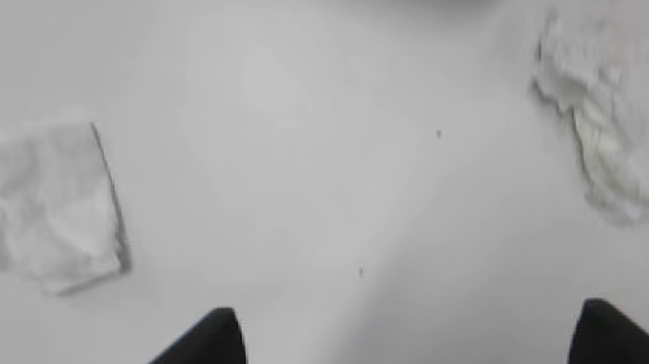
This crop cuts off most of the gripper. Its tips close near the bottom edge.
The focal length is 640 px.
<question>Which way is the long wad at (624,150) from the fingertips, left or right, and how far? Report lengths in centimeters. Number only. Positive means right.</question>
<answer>8.9</answer>
